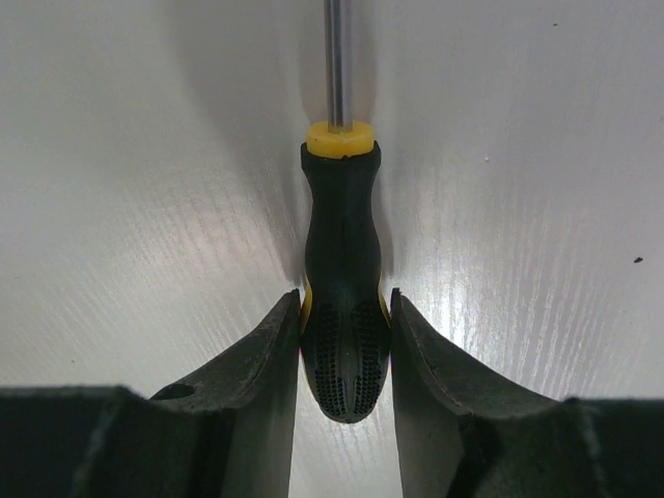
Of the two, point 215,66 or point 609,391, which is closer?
point 215,66

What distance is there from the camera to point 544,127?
4.72 inches

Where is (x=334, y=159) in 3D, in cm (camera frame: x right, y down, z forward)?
(0.1, -2.2, 11.0)

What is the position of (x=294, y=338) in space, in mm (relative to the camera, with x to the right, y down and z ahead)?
(-9, 21, 108)

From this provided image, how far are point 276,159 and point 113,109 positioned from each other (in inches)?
1.72

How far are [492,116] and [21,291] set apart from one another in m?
0.164

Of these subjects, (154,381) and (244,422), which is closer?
(244,422)

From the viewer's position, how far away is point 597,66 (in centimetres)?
11.0

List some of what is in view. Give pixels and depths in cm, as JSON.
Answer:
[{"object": "screwdriver", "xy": [341, 218], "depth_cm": 11.6}]

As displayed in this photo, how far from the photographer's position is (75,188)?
0.133 meters

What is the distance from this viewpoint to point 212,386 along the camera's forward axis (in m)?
0.074

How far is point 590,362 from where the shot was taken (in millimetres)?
181

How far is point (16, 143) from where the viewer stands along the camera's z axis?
0.409 ft

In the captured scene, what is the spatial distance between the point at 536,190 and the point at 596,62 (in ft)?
0.123

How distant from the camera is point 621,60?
0.109m

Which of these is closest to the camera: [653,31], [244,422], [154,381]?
[244,422]

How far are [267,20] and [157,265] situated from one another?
86 millimetres

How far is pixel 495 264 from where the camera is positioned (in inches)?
5.88
